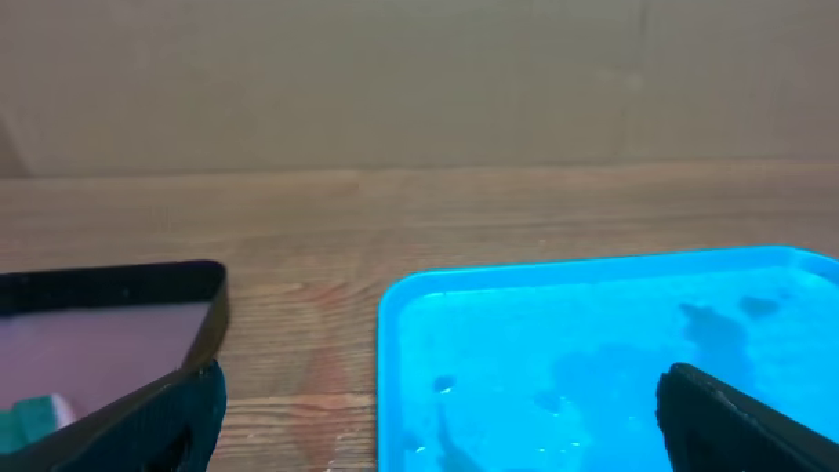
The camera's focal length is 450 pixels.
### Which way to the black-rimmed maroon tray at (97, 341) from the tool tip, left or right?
Left

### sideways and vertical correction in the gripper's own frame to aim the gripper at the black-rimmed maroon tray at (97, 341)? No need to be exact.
Left: 25 cm; down: 15 cm

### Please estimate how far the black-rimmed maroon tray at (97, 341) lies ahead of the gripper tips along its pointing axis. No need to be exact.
18 cm

